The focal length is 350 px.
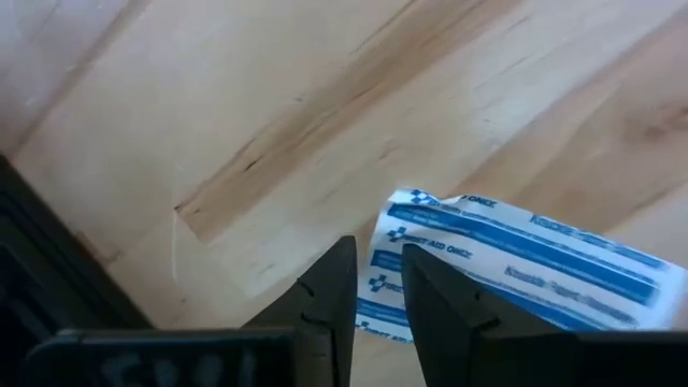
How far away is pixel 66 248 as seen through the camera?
0.14 meters

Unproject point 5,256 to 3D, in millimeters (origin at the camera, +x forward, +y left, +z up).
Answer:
(121, 119, -21)

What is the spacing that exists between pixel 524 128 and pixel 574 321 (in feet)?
0.20

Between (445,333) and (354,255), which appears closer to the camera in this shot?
(445,333)

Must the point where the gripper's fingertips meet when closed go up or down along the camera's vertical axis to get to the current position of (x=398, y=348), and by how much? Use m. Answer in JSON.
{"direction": "down", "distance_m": 0.037}

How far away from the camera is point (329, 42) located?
102 millimetres

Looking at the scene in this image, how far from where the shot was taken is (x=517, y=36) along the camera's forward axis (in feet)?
0.30

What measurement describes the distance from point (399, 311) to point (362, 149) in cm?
5.7

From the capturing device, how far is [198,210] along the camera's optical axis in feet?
0.42

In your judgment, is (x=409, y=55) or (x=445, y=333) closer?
(x=445, y=333)

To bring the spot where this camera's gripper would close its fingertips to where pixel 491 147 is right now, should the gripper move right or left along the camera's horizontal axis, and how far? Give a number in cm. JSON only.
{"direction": "right", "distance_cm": 3.2}

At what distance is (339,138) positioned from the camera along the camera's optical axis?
11.0 cm

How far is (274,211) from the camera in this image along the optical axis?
121 millimetres

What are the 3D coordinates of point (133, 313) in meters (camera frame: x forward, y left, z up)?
(0.142, 0.088, -0.048)

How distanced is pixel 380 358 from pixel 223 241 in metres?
0.07

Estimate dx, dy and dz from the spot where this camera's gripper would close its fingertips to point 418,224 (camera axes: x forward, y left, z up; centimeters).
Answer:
(0.1, -1.3, 1.0)

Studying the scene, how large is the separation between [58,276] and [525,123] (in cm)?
16.8

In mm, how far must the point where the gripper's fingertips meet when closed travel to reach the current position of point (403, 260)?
12

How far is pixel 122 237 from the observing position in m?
0.14

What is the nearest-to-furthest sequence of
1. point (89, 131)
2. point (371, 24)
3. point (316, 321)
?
1. point (316, 321)
2. point (371, 24)
3. point (89, 131)

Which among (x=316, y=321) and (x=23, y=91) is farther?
(x=23, y=91)

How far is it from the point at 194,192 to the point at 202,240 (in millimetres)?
18

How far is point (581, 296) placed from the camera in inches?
4.05

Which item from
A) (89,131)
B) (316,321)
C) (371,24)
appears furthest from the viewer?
(89,131)

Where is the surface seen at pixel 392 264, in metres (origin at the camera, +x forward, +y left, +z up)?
(0.116, -0.015, -0.023)

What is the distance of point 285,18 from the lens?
0.10 meters

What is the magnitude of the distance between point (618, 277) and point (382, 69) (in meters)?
0.09
